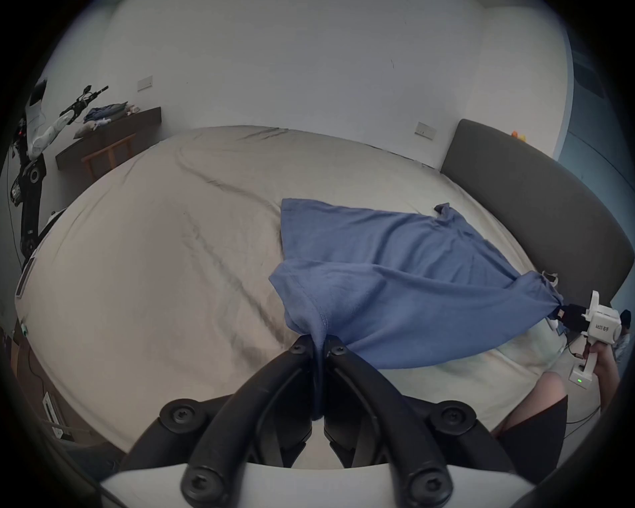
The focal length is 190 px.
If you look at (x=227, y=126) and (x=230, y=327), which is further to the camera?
(x=227, y=126)

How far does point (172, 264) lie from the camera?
0.789ft

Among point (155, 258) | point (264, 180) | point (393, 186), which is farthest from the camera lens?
point (393, 186)

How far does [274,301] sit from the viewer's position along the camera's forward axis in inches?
9.36

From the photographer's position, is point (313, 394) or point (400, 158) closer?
point (313, 394)

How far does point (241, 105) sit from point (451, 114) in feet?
4.938

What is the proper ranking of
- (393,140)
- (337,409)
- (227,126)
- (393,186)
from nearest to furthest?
(337,409) < (393,186) < (227,126) < (393,140)

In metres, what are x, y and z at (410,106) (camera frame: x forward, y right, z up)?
(0.946, 0.642, 1.022)

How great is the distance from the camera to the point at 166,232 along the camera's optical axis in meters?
0.283

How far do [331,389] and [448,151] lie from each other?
1690 millimetres

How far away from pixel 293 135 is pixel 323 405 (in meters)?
1.172

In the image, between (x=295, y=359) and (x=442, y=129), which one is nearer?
(x=295, y=359)

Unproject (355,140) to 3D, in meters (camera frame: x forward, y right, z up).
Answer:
(1.158, 0.264, 0.791)

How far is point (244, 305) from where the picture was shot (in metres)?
0.225

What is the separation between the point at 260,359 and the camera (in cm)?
18.2

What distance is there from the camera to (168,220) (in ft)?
1.008

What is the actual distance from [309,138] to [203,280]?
1.011 m

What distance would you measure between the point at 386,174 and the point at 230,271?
2.353 ft

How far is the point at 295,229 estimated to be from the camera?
0.336m

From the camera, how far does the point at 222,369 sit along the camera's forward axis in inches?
6.47

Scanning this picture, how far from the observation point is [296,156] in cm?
66.8

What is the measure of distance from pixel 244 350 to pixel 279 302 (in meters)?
0.077

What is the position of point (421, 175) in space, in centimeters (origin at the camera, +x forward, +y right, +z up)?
(88.2, 56.5, 42.8)
